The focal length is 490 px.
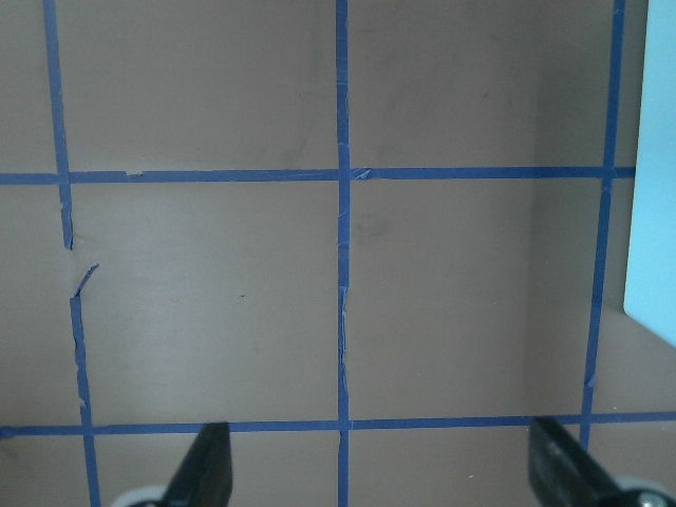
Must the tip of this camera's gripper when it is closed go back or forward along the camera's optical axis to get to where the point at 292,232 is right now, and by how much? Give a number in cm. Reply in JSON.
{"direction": "forward", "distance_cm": 28.3}

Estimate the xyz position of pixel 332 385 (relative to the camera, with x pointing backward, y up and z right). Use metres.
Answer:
(-0.471, -0.126, -0.008)

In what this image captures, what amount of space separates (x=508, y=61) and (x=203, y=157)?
0.28 metres

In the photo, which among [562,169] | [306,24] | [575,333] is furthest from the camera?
[575,333]

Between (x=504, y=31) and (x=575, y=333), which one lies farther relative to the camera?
(x=575, y=333)

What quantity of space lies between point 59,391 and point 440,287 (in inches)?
14.70

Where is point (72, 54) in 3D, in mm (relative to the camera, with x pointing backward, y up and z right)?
(-412, 168, -225)

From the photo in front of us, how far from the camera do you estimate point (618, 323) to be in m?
0.47

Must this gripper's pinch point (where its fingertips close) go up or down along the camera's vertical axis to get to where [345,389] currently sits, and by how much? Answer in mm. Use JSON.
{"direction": "down", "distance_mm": 73}

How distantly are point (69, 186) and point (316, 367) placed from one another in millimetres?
275

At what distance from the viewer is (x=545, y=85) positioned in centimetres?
42.6

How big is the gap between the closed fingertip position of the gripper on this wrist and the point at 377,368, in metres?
0.31

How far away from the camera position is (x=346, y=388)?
1.548 feet

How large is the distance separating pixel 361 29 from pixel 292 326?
10.61 inches

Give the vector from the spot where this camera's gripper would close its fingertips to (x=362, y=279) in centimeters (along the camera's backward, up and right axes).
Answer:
(-29.3, 3.4, 0.9)

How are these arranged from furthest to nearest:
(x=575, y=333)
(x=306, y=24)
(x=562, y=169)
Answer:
(x=575, y=333) → (x=562, y=169) → (x=306, y=24)

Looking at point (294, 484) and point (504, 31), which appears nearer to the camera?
point (504, 31)

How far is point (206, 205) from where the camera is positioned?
437 mm

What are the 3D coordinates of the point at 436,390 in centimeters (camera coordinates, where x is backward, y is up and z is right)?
(-47.5, -13.2, 9.3)

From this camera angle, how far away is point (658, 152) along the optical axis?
406 mm

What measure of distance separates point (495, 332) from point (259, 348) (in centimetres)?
22.4

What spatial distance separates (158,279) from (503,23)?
375 millimetres

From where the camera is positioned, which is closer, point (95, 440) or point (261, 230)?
point (261, 230)

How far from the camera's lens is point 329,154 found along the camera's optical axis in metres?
0.43

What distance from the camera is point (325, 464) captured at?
48.6 centimetres

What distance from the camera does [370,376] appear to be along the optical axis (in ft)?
1.54

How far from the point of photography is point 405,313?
46.0cm
